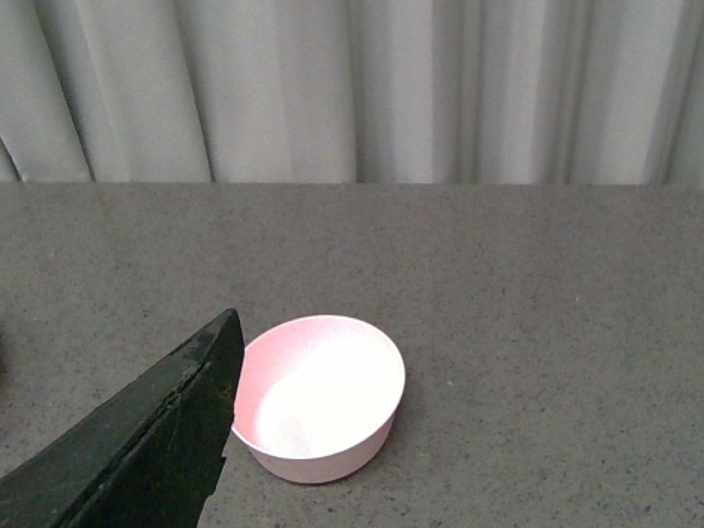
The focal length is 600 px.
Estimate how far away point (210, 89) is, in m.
0.674
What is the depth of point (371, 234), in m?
0.626
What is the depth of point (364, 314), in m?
0.523
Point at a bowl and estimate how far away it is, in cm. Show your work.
Position in the image: (324, 377)
Endpoints: (301, 482), (335, 316)
Size in pixels = √((335 - 301)² + (482 - 316)²) = 169 px
True size ≈ 12.2 cm
Distance = focal length × true size / size in pixels = 600 × 12.2 / 169 = 43.3 cm
